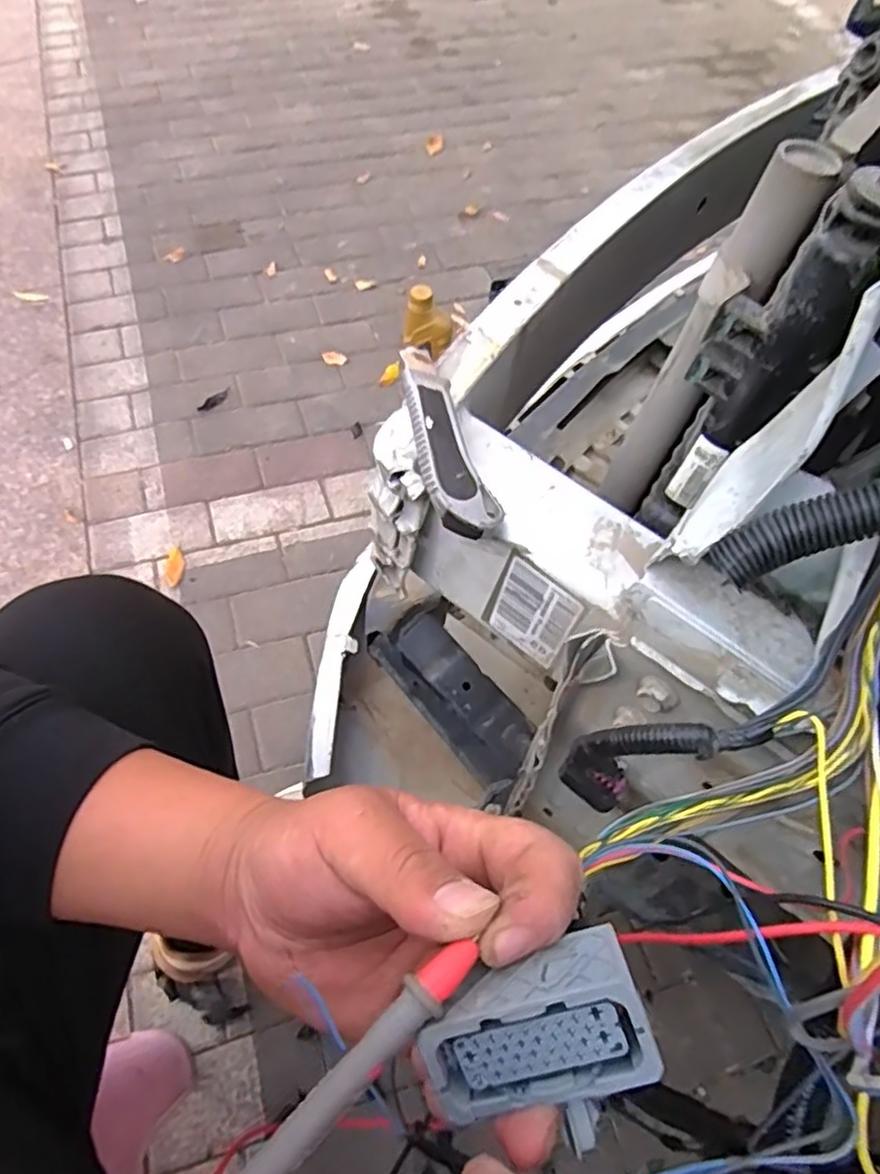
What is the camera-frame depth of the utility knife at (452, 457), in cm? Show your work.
Opposite edges: (401, 354), (482, 536)
Real span across the line of sight ≈ 11.7 cm
Span in the image = √((482 - 401)² + (536 - 354)²) = 199 px
Focal length ≈ 670 px
Depth = focal length · real span / span in the image = 670 · 11.7 / 199 = 39.4 cm
